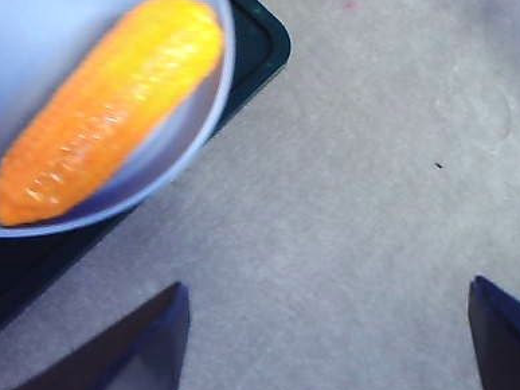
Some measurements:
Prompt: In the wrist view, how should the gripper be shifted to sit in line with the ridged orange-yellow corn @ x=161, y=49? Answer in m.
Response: 0.083 left, then 0.013 up

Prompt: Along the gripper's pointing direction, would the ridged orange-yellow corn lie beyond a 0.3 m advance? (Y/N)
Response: N

